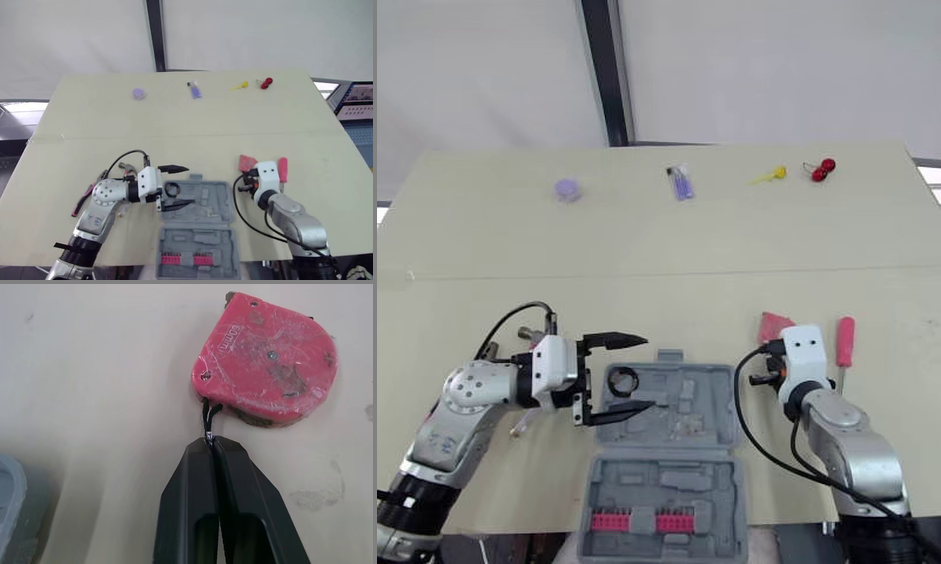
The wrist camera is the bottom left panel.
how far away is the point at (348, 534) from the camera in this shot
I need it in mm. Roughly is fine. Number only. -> 92
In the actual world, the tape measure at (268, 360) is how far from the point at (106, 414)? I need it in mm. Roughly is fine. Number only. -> 81
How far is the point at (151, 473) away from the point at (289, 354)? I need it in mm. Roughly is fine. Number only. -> 82
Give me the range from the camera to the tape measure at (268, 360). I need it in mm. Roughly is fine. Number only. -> 102
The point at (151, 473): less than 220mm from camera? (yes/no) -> yes
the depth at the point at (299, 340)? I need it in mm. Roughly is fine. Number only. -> 106
